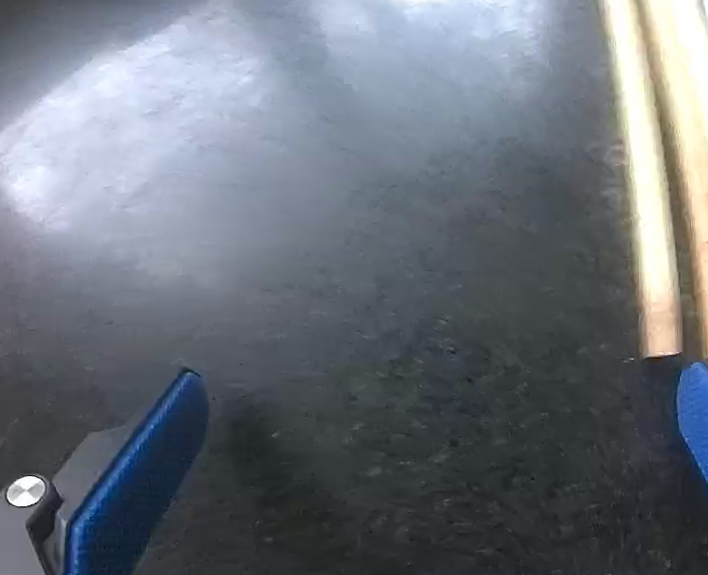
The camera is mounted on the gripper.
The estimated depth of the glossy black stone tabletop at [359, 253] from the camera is 13.4 cm.
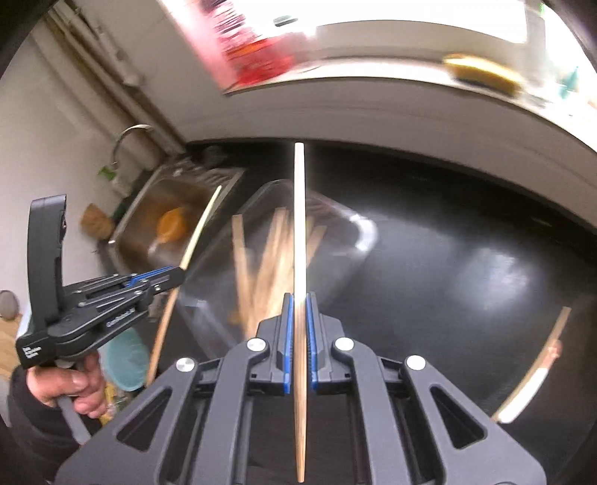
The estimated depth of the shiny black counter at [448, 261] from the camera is 25.9 cm.
